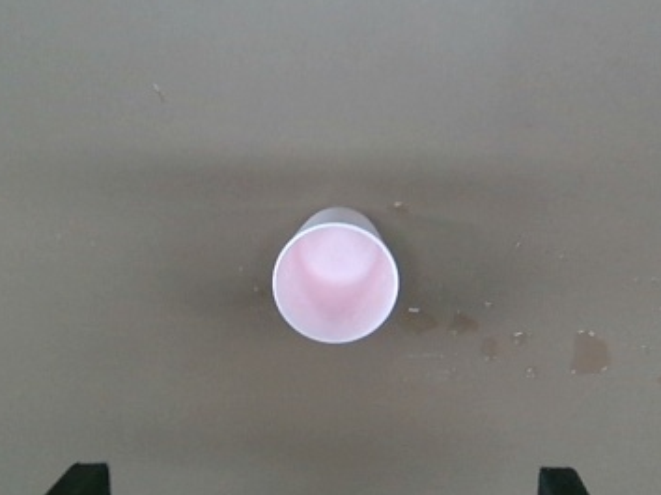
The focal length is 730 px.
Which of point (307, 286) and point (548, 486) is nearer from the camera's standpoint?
point (548, 486)

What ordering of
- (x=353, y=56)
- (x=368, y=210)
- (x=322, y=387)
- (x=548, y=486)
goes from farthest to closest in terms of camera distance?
(x=322, y=387)
(x=368, y=210)
(x=353, y=56)
(x=548, y=486)

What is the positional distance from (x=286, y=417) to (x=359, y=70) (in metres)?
0.27

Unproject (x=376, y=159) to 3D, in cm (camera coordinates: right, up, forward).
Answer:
(3.2, 6.1, 50.0)

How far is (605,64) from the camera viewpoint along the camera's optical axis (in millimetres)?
475

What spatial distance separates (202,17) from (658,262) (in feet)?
1.20

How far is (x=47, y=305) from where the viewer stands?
1.771ft

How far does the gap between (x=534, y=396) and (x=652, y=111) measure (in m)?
0.23

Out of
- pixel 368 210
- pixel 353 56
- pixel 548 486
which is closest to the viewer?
pixel 548 486

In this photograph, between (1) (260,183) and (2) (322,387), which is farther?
(2) (322,387)

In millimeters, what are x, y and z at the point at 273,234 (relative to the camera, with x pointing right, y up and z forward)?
(-40, 10, 519)

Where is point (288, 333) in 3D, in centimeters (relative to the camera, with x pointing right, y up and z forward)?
(-3.0, -6.3, 54.2)

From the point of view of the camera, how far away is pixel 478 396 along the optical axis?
0.55 meters

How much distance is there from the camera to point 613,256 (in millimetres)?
515

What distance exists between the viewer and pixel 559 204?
19.88 inches

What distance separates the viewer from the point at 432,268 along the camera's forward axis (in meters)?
0.52

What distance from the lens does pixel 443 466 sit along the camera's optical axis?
0.57 meters

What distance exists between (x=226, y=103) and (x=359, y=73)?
3.63 inches

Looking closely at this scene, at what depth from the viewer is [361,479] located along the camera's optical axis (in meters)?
0.58

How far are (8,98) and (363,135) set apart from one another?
24.1 cm

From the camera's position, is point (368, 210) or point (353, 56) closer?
point (353, 56)

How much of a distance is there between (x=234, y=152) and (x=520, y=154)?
19.8cm

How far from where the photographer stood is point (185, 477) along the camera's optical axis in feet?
1.90
